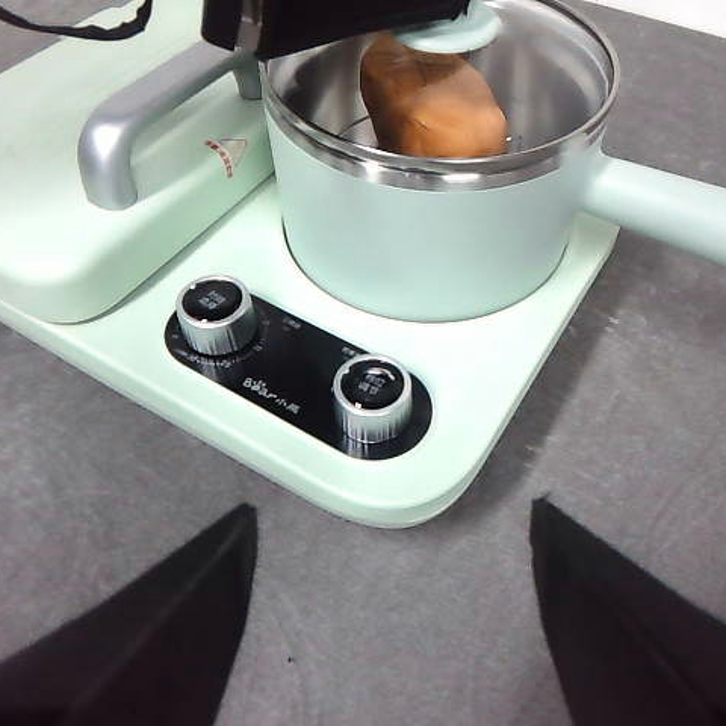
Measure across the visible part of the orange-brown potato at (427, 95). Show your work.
Actual size ~ 6.2 cm
Endpoints: (362, 95), (492, 95)
Apparent size = 492 - 362 = 130 px
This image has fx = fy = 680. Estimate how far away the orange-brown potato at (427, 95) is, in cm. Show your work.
Distance from the camera = focal length * actual size / apparent size = 680 * 6.2 / 130 = 32.4 cm
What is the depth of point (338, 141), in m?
0.266
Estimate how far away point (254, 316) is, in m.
0.315
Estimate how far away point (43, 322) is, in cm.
32.6
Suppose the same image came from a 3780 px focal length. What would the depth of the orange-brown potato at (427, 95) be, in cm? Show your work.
Distance from the camera = focal length * actual size / apparent size = 3780 * 6.2 / 130 = 180.3 cm
